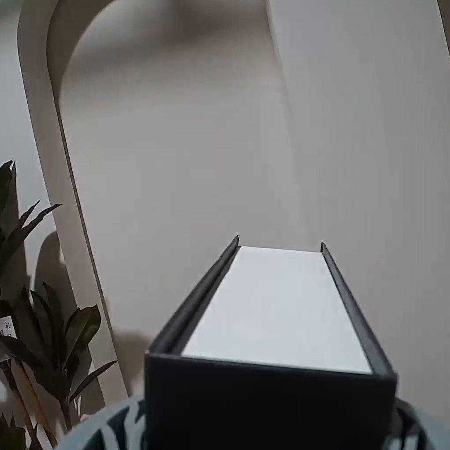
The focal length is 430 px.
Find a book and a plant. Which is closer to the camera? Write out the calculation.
Book: pixel (269, 372), depth ~ 8.6 cm
Plant: pixel (53, 345), depth ~ 132.0 cm
Comparison: 8.6 < 132.0
Closer: book
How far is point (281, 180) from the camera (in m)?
1.456
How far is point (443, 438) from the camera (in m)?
0.084
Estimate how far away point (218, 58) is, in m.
1.402
